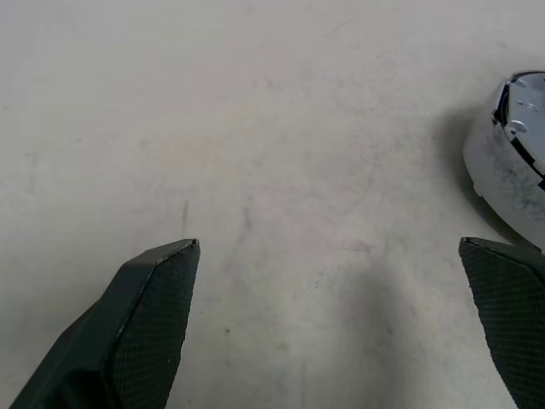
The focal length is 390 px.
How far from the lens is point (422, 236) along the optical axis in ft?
0.487

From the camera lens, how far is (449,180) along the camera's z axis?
0.546 ft

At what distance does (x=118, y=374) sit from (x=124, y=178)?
10.0cm

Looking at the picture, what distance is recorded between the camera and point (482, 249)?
0.089 metres

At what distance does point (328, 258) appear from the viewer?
0.138 meters

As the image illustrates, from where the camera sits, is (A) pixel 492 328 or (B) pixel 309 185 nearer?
(A) pixel 492 328

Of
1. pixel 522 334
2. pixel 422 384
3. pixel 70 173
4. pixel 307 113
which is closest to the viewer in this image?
pixel 522 334

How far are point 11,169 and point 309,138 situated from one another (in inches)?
4.52

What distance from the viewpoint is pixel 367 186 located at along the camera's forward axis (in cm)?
16.0

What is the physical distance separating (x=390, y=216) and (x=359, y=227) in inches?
0.57

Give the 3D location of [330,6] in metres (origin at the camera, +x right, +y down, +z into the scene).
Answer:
(0.035, -0.121, 0.240)

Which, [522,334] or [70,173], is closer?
[522,334]

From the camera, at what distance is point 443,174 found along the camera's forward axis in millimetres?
168

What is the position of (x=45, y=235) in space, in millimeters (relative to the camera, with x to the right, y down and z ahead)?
(-74, 10, 129)

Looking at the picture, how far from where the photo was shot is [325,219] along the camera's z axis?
5.83 inches

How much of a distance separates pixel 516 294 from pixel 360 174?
0.095m

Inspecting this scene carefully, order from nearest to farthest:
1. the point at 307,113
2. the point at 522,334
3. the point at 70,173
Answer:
1. the point at 522,334
2. the point at 70,173
3. the point at 307,113

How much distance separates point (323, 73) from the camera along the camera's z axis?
20.0cm

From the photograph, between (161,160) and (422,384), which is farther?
(161,160)

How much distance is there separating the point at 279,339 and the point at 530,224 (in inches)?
3.93

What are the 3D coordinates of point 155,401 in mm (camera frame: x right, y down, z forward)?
(-21, 36, 71)

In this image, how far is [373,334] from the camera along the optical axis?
0.403 feet

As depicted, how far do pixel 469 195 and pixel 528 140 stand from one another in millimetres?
33
